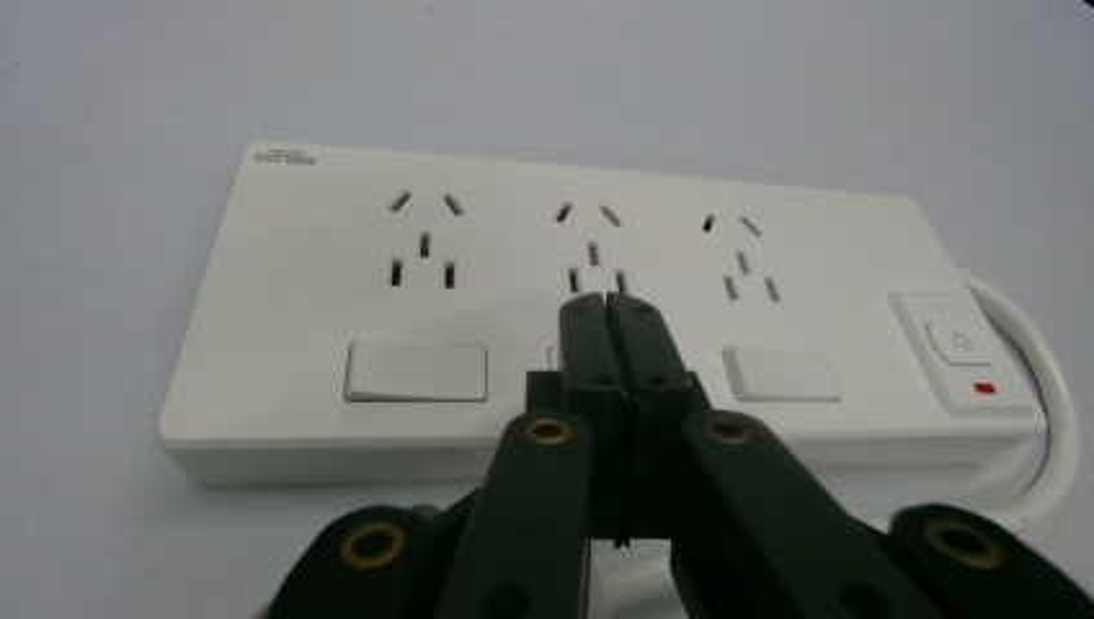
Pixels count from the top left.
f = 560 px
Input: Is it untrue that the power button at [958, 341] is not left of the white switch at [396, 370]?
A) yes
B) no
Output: B
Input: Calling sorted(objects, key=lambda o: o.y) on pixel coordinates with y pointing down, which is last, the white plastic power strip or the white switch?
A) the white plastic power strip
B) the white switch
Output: B
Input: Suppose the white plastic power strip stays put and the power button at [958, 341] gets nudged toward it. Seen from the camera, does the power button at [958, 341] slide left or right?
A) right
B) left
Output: B
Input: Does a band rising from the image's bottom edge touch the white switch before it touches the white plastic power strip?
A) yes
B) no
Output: A
